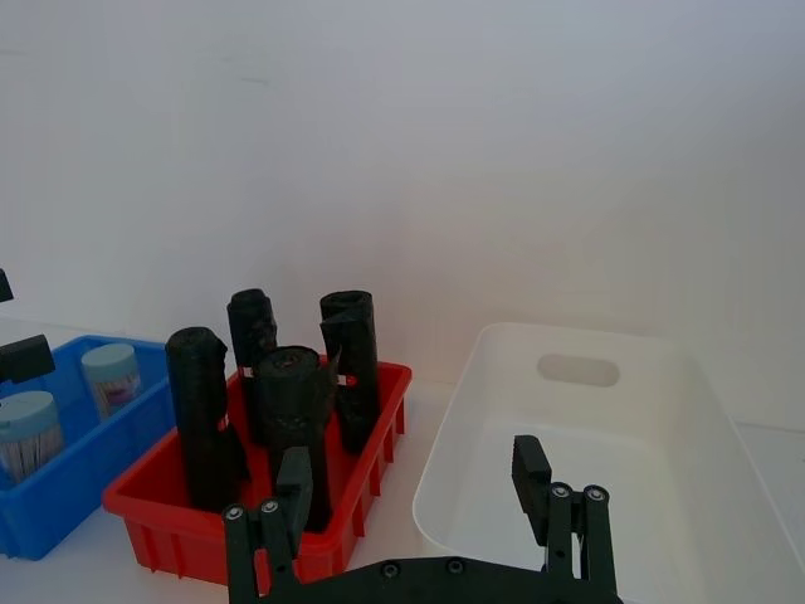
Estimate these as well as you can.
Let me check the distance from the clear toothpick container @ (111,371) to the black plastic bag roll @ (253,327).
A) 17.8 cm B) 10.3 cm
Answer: A) 17.8 cm
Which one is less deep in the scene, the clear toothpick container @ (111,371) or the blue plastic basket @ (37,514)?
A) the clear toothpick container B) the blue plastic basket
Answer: B) the blue plastic basket
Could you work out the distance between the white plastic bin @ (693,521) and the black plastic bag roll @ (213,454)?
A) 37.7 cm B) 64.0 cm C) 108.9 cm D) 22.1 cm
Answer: A) 37.7 cm
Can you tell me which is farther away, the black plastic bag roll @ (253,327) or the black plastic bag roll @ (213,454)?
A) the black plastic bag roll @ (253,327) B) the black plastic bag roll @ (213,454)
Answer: A) the black plastic bag roll @ (253,327)
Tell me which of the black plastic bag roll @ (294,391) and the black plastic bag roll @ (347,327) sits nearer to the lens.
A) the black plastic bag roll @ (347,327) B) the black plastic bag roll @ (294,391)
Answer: B) the black plastic bag roll @ (294,391)
